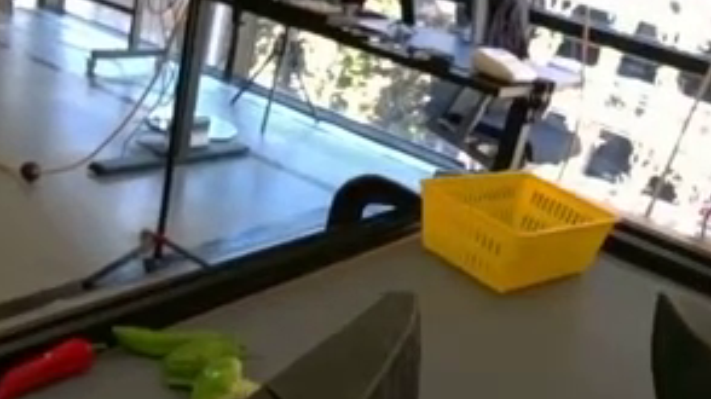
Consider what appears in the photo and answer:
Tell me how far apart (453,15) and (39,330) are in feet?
10.079

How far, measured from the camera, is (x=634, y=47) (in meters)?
3.125

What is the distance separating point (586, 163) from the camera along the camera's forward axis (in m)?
3.294

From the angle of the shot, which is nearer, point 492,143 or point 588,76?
point 492,143

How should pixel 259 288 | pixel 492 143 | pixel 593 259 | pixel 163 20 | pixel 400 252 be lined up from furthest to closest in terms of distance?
1. pixel 163 20
2. pixel 492 143
3. pixel 593 259
4. pixel 400 252
5. pixel 259 288

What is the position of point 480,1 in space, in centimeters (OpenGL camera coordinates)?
(50.1, 79.1, -307.9)

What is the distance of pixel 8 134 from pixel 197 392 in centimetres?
293.7

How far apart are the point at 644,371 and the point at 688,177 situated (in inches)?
111.04

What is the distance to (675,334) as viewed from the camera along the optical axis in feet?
0.294

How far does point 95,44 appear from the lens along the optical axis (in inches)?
157.07

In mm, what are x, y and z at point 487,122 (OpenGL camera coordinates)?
(468, 273, -2721)

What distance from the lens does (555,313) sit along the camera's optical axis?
0.580 m

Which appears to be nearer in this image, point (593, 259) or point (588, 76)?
point (593, 259)

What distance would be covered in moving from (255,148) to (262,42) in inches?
26.47

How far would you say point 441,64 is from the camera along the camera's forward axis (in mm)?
2139

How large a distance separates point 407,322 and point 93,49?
4069 millimetres

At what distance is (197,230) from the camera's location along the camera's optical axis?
2.590 metres

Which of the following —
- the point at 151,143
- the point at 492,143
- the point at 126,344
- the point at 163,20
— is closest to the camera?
the point at 126,344

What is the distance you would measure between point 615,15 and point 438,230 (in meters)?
2.834

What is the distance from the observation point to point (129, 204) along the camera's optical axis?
271.0cm

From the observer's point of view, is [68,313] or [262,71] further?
[262,71]

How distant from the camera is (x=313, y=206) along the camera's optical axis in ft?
9.791

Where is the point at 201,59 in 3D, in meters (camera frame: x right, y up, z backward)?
(-0.522, 0.490, -2.831)
